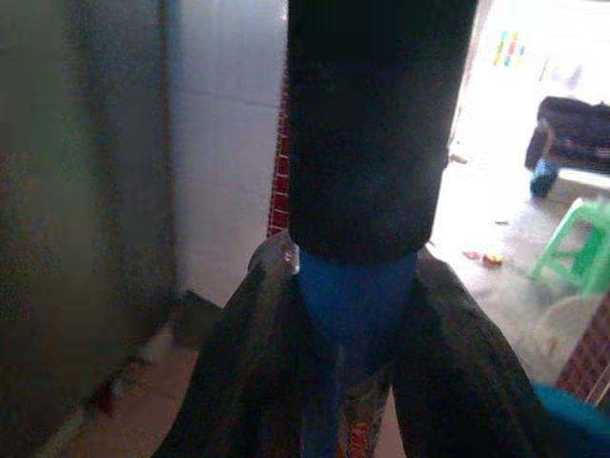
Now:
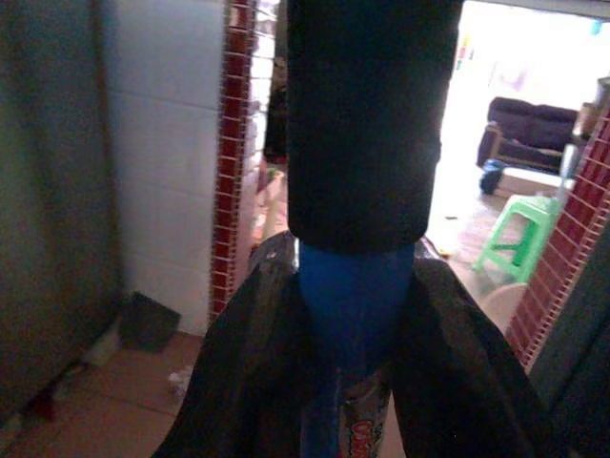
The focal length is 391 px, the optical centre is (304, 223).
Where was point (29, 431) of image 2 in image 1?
[90, 423]
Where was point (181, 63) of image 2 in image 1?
[243, 60]
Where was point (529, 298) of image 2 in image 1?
[606, 312]
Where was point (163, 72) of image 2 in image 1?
[224, 69]
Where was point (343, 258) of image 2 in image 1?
on the gripper
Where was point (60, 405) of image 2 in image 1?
[118, 399]
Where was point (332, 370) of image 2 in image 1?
on the gripper
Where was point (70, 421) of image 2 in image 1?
[127, 416]
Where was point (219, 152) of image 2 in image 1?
[278, 151]
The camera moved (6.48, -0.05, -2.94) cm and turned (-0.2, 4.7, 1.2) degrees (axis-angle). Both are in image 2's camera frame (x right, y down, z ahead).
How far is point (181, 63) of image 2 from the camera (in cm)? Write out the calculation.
Same point in image 1: (243, 60)
Lens distortion: small
Corrected for the turn = (243, 60) rotated by (0.2, -4.7, -1.2) degrees = (206, 57)
Parallax in x = 206 − 181 = 25 px
Pixels from centre = 206 − 304 = -98 px
Depth = (focal length × move right − pixels from centre × move ahead) ÷ parallax = (391 × 6.48 − (-98) × (-2.94)) ÷ 25 = (2533.68 − 288.12) ÷ 25 = 2245.56 ÷ 25 = 89.8 cm
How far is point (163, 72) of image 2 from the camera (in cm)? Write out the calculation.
Same point in image 1: (224, 69)
Lens distortion: small
Corrected for the turn = (224, 69) rotated by (0.2, -4.7, -1.2) degrees = (186, 66)
Parallax in x = 186 − 163 = 23 px
Pixels from centre = 186 − 304 = -118 px
Depth = (focal length × move right − pixels from centre × move ahead) ÷ parallax = (391 × 6.48 − (-118) × (-2.94)) ÷ 23 = (2533.68 − 346.92) ÷ 23 = 2186.76 ÷ 23 = 95.1 cm
